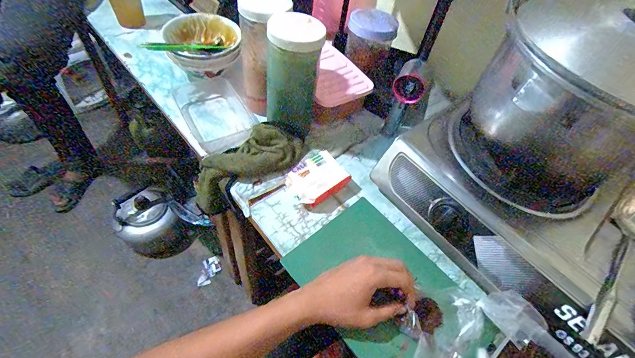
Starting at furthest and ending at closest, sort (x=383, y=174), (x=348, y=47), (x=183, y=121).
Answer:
1. (x=348, y=47)
2. (x=183, y=121)
3. (x=383, y=174)

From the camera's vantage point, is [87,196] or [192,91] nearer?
[87,196]

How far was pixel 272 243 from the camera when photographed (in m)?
0.476

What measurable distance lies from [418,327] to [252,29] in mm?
507

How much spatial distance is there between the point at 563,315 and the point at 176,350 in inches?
18.55

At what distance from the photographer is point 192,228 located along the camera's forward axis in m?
0.522

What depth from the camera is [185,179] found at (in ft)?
1.675

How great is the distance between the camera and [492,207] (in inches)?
19.99

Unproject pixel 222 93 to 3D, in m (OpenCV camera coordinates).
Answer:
(-0.200, -0.180, 0.643)

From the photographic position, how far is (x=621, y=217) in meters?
0.441

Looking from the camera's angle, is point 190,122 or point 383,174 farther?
point 190,122

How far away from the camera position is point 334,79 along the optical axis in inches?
24.84

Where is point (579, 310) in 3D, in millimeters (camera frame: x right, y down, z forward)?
(325, 163, 378)

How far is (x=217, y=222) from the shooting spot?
0.530 meters

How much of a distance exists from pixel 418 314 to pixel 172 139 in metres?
0.439

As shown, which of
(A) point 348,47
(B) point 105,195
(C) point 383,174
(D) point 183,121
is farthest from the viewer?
(A) point 348,47

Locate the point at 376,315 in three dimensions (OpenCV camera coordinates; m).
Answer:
(0.075, 0.173, 0.386)

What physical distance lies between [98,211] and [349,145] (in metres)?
0.433

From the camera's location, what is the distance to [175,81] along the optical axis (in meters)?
0.635

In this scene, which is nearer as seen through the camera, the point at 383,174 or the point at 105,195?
the point at 105,195

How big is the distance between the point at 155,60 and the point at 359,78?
427mm

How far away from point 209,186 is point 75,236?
0.640ft

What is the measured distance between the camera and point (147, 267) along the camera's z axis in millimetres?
514
